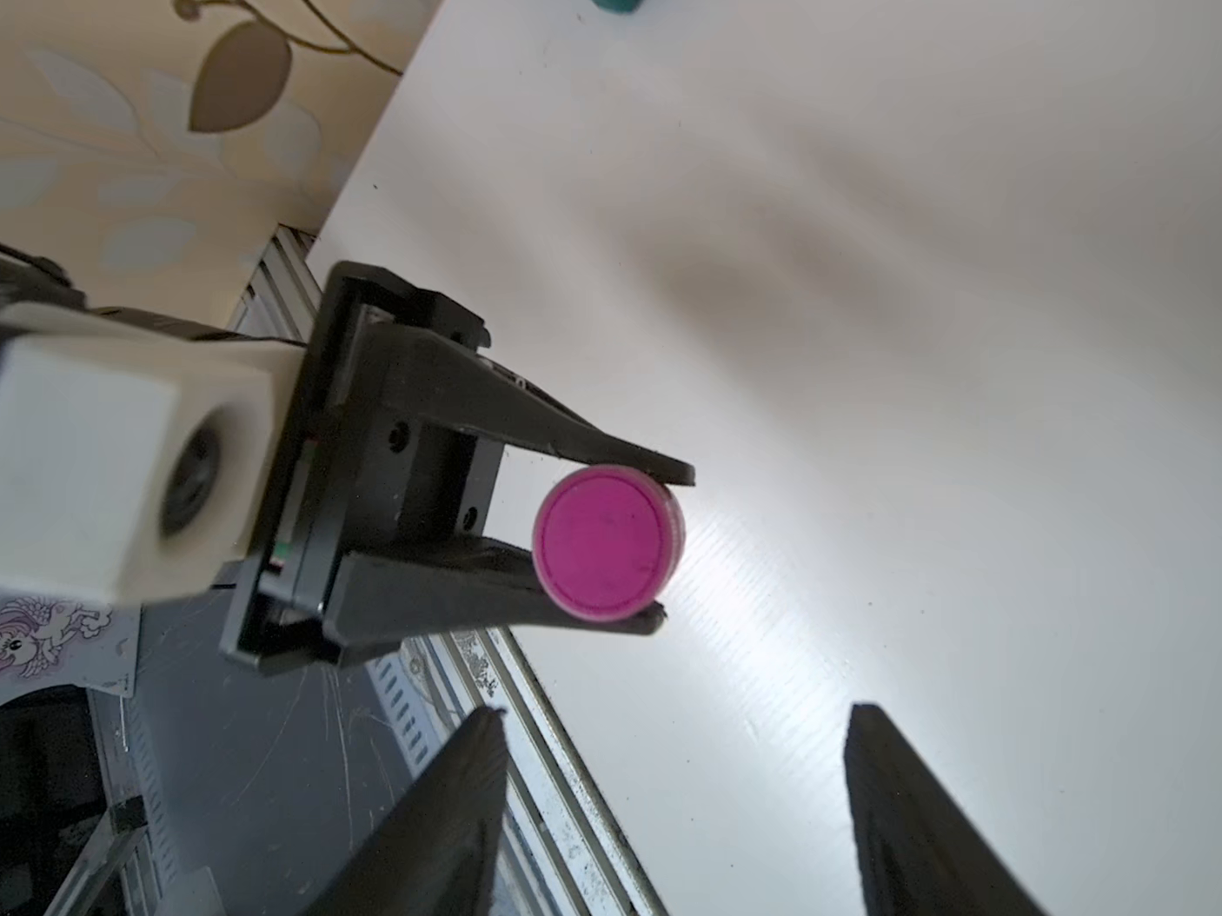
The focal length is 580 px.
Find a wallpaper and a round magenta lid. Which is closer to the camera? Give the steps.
Wallpaper: at (107, 80), depth ~ 45.3 cm
Round magenta lid: at (611, 521), depth ~ 15.1 cm
Comparison: 15.1 < 45.3
Closer: round magenta lid
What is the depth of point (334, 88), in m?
0.541
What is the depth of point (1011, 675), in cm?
24.7
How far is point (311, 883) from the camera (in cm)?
45.1
